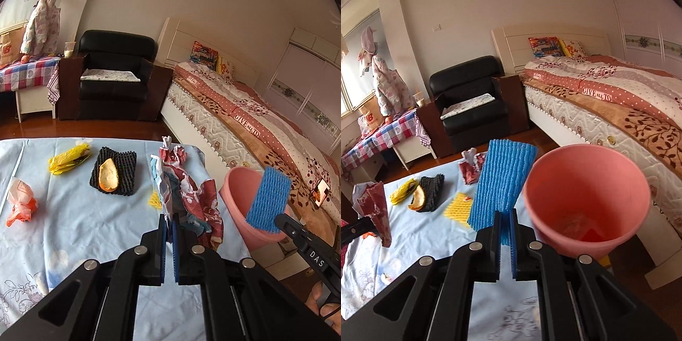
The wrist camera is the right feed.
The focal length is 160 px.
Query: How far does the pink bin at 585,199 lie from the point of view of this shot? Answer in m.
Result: Estimated at 0.373 metres.
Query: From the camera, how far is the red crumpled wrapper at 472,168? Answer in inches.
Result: Estimated at 13.7 inches.
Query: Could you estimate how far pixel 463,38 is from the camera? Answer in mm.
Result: The depth is 1355 millimetres.
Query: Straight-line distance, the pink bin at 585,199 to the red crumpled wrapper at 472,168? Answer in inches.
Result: I'd say 11.2 inches.
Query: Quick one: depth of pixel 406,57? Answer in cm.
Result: It's about 120.4 centimetres away.
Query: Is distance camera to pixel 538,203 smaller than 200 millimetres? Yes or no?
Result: No.
